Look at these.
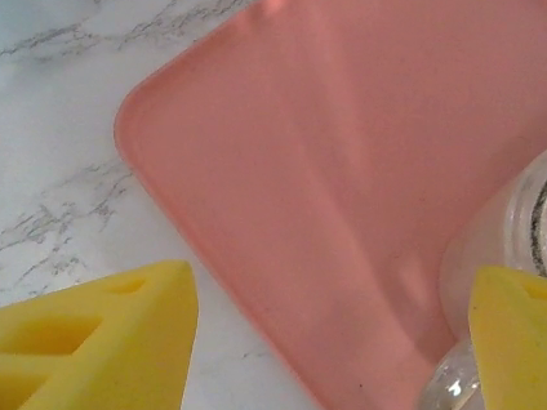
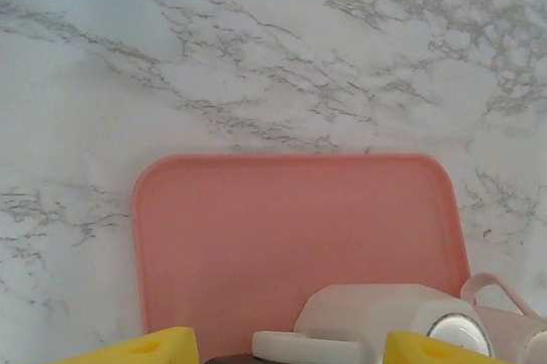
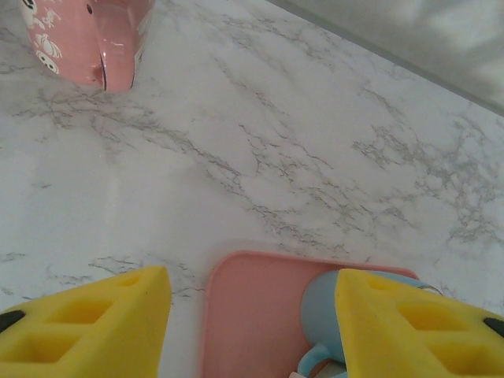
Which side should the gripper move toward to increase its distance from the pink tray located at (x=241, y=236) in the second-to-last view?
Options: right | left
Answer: right
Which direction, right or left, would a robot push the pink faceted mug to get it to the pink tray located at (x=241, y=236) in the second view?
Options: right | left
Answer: left
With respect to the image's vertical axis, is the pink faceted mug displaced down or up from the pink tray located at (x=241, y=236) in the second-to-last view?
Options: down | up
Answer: down
